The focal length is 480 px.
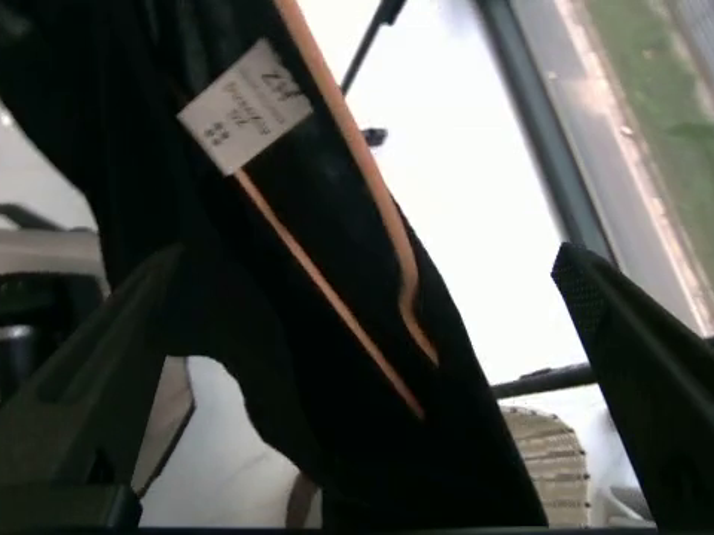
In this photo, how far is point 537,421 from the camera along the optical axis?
0.81 m

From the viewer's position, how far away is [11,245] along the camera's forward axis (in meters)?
0.76

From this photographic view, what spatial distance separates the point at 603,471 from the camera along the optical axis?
121.3 cm

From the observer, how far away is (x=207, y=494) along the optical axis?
95.7cm

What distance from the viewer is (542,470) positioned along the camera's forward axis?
79.5 cm
